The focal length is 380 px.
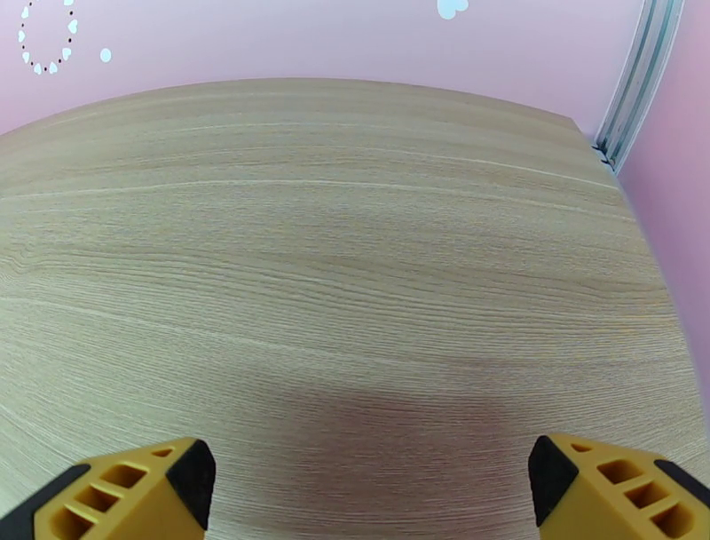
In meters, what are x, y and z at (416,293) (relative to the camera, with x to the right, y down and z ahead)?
(0.028, 0.008, 0.207)

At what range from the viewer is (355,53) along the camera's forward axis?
1.206 ft

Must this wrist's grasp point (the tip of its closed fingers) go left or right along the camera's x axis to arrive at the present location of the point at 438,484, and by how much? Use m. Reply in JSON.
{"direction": "right", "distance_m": 0.029}

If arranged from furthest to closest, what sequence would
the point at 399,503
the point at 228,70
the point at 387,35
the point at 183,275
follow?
the point at 228,70 → the point at 387,35 → the point at 183,275 → the point at 399,503

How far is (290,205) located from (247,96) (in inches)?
7.84

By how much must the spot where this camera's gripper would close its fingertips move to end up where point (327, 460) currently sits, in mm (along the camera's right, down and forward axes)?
(-19, 30, 59)

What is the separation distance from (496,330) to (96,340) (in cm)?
23.1

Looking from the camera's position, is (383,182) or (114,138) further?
(114,138)

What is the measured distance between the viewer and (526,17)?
12.01 inches

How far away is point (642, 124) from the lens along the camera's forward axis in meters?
0.333

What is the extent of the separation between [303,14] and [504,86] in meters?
0.251

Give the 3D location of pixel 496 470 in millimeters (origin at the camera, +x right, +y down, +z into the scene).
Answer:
(60, 88, 148)

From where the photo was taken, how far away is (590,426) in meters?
0.160

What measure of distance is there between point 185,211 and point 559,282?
259 millimetres

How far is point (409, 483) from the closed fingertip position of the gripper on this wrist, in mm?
70

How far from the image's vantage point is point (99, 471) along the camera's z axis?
2.43 inches

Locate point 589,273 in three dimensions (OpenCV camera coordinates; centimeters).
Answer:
(15.7, -0.4, 22.8)

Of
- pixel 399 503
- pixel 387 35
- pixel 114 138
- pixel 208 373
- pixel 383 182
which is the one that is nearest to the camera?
pixel 399 503

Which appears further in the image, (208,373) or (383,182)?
(383,182)

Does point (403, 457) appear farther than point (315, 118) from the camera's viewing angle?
No

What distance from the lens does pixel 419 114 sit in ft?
1.117

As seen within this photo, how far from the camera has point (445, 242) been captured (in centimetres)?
23.3

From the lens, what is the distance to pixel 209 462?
3.55 inches

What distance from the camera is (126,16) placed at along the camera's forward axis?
0.959 feet

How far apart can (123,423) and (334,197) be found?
0.640ft

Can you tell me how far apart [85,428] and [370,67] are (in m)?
0.433

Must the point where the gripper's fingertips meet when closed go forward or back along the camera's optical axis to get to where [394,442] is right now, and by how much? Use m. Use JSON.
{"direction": "forward", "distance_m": 0.066}
